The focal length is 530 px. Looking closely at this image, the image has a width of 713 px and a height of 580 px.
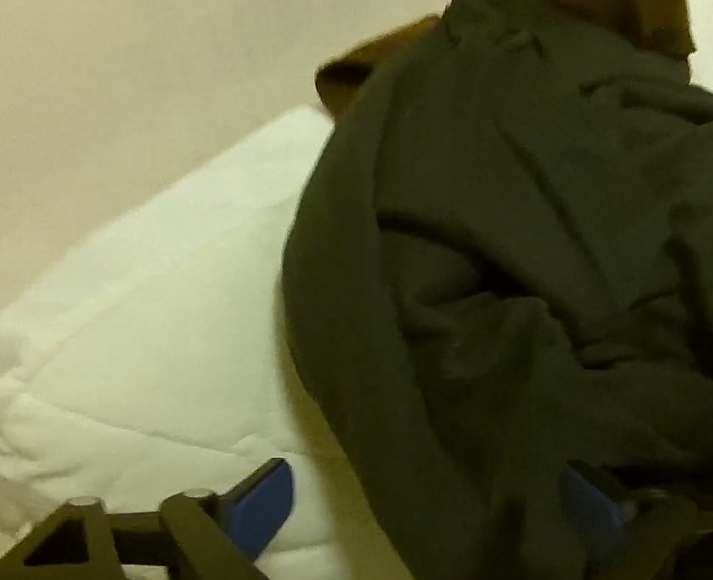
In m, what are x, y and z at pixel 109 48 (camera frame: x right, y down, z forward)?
(-0.131, -0.128, 0.234)

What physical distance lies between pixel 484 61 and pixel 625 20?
160 mm

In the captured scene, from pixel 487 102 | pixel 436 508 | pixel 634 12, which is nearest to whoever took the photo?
pixel 436 508

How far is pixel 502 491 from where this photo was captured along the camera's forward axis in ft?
0.441

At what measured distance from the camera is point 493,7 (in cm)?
22.5

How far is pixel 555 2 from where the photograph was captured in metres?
0.259

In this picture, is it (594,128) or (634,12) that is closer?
(594,128)

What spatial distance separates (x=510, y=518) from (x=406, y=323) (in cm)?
6.1

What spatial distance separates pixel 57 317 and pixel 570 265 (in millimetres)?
165

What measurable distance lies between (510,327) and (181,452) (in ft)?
0.347

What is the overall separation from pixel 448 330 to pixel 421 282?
15 millimetres

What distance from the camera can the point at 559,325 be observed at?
146mm

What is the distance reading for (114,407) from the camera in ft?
0.488

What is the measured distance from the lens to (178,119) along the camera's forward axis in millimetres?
274

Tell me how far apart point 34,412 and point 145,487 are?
0.043 metres

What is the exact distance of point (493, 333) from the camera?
14.1 centimetres

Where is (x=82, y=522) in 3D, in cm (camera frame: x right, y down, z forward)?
(-5.4, 4.1, 8.4)

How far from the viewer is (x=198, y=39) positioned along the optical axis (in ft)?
0.877

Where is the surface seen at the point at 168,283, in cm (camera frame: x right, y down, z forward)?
(-5.9, -0.3, 15.9)

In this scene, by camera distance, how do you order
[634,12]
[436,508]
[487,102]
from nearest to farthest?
1. [436,508]
2. [487,102]
3. [634,12]

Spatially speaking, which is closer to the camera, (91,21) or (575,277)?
(575,277)

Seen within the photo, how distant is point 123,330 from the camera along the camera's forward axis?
15.4 centimetres
